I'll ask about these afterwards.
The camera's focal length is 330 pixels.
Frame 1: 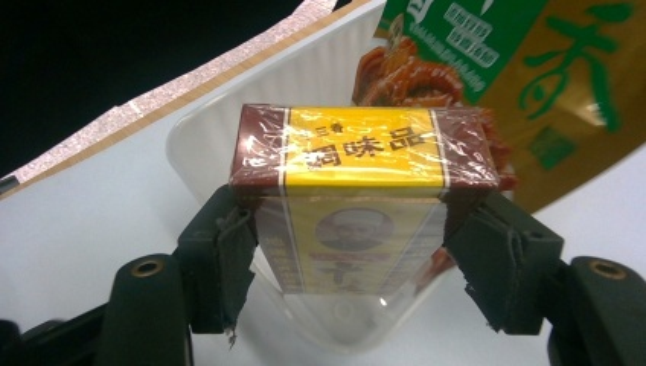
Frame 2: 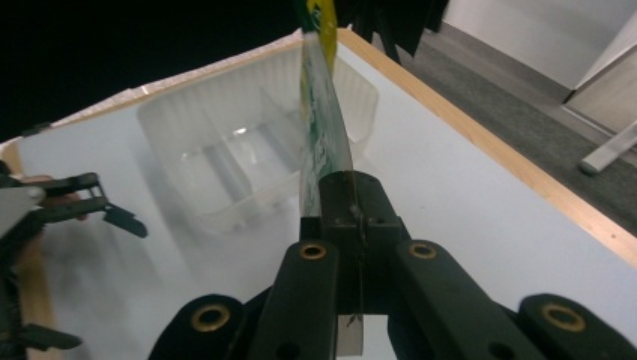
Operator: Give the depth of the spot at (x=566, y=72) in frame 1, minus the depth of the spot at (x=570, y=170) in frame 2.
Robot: -112.6 centimetres
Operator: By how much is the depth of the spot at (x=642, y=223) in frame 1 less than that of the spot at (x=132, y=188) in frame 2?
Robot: 16.0 centimetres
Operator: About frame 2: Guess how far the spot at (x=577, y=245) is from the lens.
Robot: 35.3 centimetres
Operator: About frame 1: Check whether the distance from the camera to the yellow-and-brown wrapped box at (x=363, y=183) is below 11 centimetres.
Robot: yes
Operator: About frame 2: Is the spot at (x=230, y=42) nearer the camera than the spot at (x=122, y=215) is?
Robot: no
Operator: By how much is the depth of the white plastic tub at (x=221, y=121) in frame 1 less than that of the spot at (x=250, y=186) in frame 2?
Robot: 17.9 centimetres
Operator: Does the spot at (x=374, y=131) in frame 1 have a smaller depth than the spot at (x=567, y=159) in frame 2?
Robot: yes
